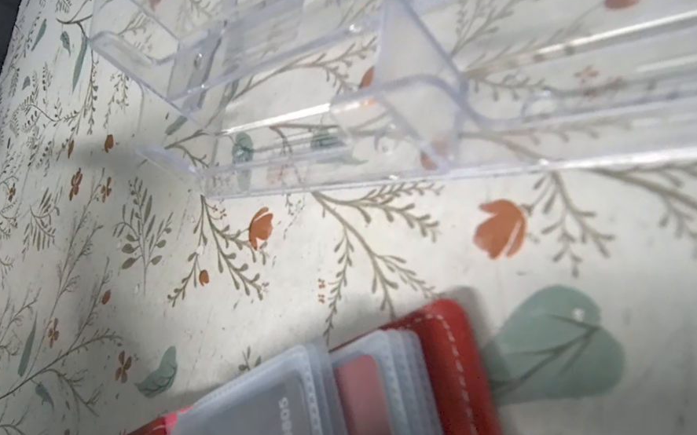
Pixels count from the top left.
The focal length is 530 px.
camera distance: the surface at (601,111) less than the surface at (326,123)?
Answer: yes
Camera-to-surface at (283,209) range?
Answer: Depth: 0.159 metres.
the surface at (662,177) or the surface at (274,127) nearer to camera
Answer: the surface at (662,177)
Check which of the surface at (64,265) and the surface at (16,175) is farther from the camera.
Answer: The surface at (16,175) is deeper.
Find the real distance, not the image one, between the surface at (662,177) and the surface at (326,123).
Answer: About 0.086 metres.
How far do you reckon the surface at (64,265) is from the surface at (274,127)?
Answer: About 0.167 metres, straight-line.
